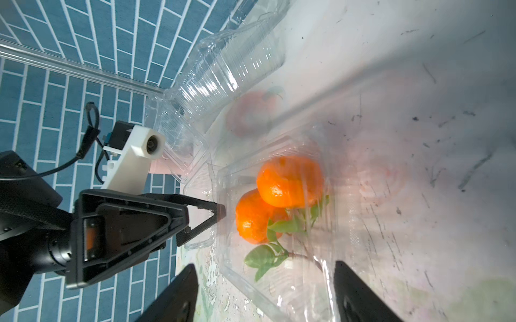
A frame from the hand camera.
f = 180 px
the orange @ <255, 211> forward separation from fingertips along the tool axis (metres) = 0.079
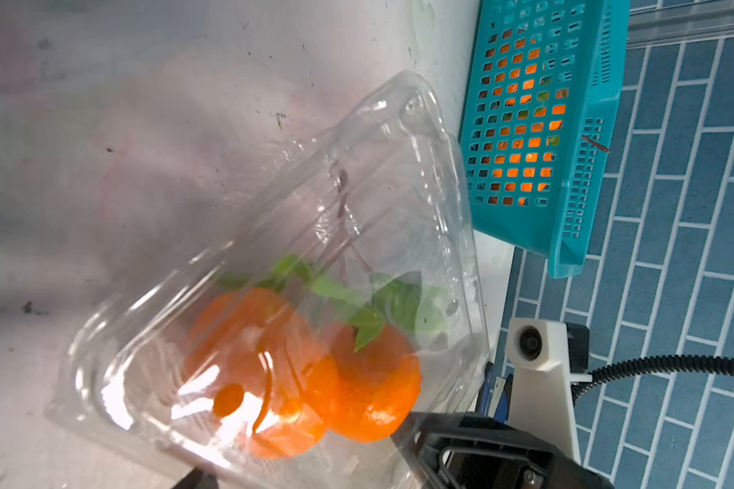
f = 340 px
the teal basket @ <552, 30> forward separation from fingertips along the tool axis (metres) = 0.242
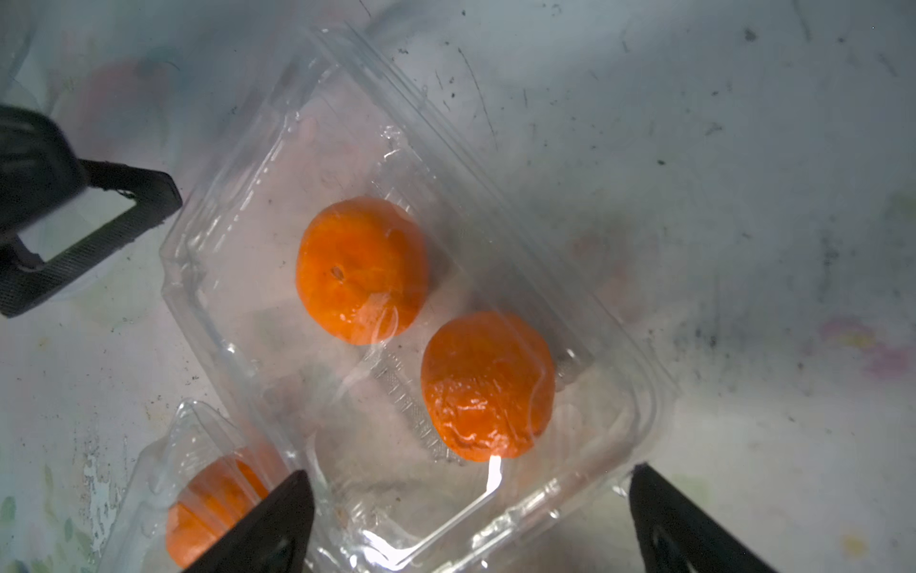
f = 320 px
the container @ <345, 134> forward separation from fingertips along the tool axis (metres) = 0.146
